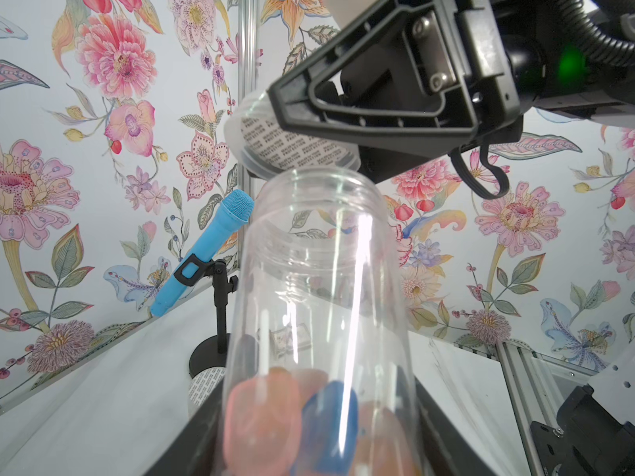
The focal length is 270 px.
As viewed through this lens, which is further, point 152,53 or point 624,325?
point 624,325

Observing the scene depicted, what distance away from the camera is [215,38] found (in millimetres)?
629

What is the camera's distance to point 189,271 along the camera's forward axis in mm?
422

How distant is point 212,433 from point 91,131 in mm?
557

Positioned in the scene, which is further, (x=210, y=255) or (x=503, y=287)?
(x=503, y=287)

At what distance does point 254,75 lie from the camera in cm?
73.4

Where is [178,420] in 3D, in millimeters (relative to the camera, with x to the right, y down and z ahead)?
(-205, 252, 400)

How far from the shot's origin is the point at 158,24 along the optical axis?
0.507 metres

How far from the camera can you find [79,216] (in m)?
0.454

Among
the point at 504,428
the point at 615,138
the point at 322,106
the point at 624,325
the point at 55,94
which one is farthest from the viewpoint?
the point at 624,325

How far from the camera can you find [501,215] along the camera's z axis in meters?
0.582

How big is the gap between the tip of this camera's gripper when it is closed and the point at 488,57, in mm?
132

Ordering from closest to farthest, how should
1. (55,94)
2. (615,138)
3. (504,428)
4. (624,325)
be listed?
(55,94) → (504,428) → (615,138) → (624,325)

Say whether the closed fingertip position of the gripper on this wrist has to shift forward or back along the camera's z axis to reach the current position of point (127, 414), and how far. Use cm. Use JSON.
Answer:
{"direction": "forward", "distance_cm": 30.3}

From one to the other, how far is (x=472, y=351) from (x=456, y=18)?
2.265 ft

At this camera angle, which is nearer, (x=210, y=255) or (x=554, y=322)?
(x=210, y=255)

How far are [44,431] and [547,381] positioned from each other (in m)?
0.858

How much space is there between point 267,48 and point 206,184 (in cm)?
37.7

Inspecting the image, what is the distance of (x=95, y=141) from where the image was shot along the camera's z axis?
45.2 cm

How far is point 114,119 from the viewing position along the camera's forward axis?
1.549 ft

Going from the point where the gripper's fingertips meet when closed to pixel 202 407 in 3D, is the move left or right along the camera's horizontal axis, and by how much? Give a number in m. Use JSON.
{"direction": "left", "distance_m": 0.033}

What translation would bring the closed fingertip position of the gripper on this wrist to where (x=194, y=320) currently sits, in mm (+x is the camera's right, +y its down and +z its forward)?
(-274, 122, 502)

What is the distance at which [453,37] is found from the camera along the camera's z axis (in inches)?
3.85

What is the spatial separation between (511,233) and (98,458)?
0.793 metres

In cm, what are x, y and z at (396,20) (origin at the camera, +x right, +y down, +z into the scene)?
(2.9, -7.6, 9.8)

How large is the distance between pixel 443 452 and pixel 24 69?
58.5 cm

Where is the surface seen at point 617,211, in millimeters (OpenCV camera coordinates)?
(573, -47, 503)
